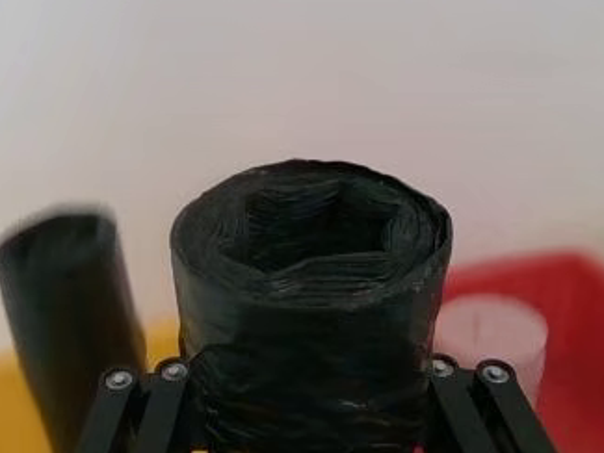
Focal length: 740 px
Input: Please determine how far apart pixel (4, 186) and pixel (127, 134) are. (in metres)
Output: About 0.067 metres.
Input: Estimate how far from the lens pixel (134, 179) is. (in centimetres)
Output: Looks like 39.0 centimetres.
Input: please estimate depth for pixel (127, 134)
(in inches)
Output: 15.0 inches or so.
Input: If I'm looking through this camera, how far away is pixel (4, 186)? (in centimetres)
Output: I'd estimate 36.9 centimetres.
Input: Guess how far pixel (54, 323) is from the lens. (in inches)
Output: Approximately 9.1 inches.
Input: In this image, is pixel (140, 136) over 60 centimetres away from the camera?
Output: no
